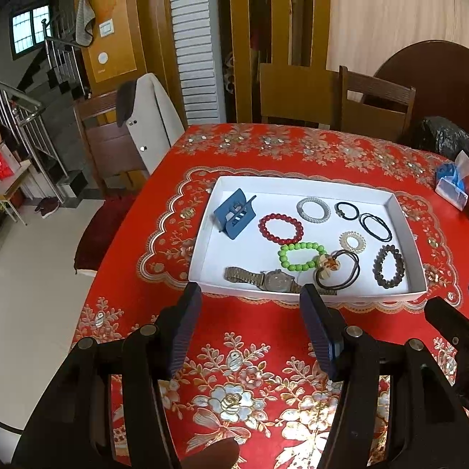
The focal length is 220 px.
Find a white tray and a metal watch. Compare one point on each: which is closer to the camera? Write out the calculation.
White tray: at (253, 253), depth ≈ 32.6 cm
Metal watch: at (275, 280), depth ≈ 28.7 cm
Depths: 28.7 < 32.6
Closer: metal watch
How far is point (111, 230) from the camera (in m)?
0.787
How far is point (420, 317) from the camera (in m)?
0.248
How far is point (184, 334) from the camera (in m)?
0.085
